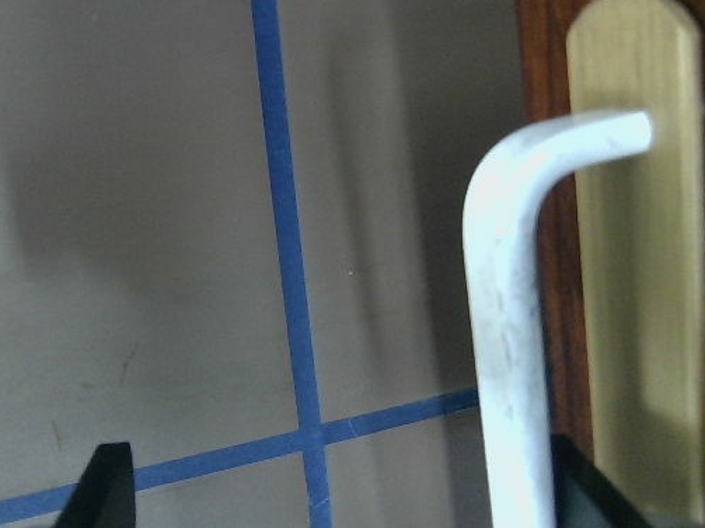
The white handle at (519, 170) is located 85 mm from the end effector's fingertips.
